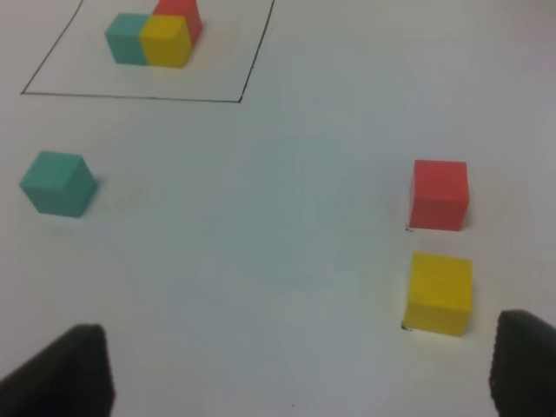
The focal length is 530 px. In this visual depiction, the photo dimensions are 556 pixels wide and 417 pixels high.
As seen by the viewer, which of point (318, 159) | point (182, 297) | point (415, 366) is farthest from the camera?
point (318, 159)

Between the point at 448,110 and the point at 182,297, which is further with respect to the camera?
the point at 448,110

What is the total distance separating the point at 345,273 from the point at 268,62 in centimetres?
28.6

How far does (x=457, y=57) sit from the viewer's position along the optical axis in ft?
1.875

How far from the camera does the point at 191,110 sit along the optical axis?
55.3 cm

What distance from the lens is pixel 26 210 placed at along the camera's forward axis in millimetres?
484

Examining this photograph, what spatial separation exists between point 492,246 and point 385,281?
9.1 cm

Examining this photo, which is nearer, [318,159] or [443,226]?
[443,226]

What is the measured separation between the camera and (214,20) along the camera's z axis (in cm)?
65.6

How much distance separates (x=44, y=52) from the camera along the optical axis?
64.3 cm

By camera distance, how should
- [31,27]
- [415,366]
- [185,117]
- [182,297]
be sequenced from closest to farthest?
1. [415,366]
2. [182,297]
3. [185,117]
4. [31,27]

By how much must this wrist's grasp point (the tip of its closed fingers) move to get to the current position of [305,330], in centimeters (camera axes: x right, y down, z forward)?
(1.6, 5.9, 26.6)

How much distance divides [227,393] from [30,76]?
452 mm

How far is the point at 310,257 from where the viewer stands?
0.426 m

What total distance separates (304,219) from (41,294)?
221 mm

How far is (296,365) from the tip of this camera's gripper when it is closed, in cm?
26.3

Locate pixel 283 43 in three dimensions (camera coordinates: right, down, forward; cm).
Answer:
(0.4, -19.3, 61.5)

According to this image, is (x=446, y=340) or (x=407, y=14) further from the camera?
(x=407, y=14)

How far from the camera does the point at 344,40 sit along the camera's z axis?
1.999ft

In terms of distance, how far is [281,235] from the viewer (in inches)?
17.38

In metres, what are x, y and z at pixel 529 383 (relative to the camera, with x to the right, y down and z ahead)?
(0.047, 0.033, 0.101)

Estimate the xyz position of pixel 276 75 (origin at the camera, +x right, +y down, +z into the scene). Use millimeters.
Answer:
(-4, -147, 579)

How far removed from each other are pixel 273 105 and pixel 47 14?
36.3 cm

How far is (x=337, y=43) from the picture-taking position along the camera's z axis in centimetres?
60.7

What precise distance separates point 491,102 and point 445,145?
0.076m

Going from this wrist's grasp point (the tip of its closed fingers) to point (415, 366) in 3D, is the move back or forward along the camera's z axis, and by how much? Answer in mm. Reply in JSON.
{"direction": "forward", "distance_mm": 244}

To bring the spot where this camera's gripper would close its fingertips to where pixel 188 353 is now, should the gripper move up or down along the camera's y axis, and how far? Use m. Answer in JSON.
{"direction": "down", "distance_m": 0.074}
